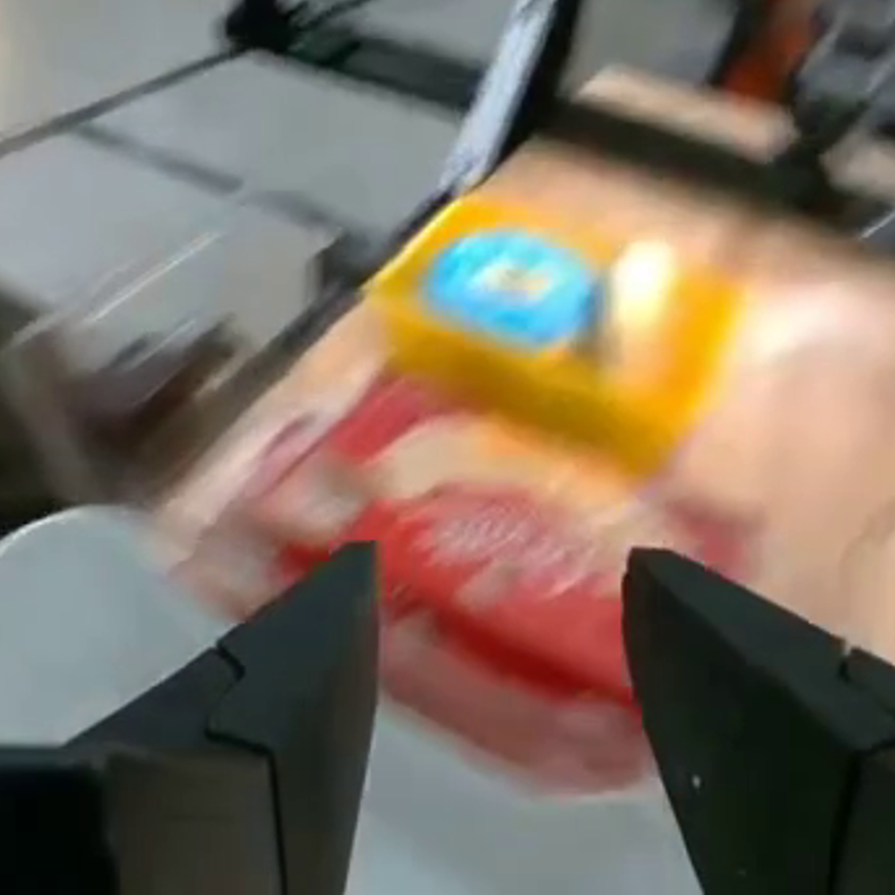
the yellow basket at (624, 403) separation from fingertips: 9.7 in.
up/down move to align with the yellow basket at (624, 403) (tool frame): Down 2.2 in.
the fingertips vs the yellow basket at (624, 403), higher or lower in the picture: Lower.
